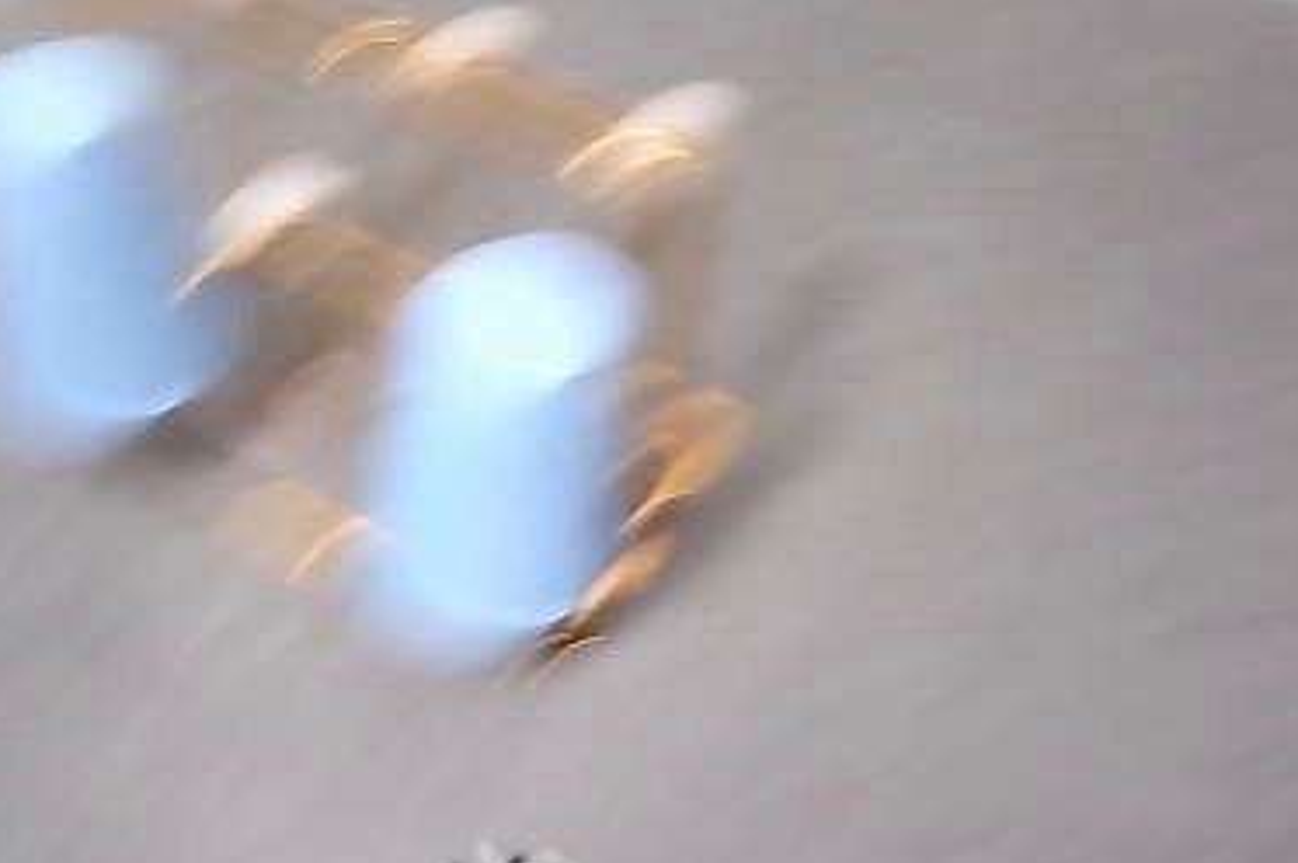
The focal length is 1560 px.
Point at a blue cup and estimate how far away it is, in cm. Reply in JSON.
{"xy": [67, 224], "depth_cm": 48.0}
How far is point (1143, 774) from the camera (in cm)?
52.3
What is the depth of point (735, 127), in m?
0.709
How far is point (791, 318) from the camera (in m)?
0.643
